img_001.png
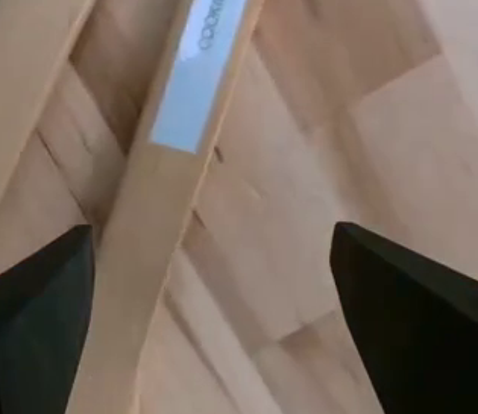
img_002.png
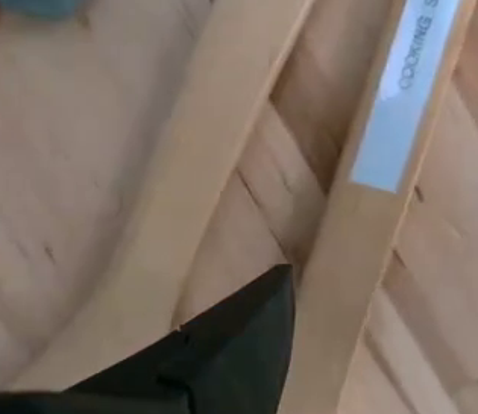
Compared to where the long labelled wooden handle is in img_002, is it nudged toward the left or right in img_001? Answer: left
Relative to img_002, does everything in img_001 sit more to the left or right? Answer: left
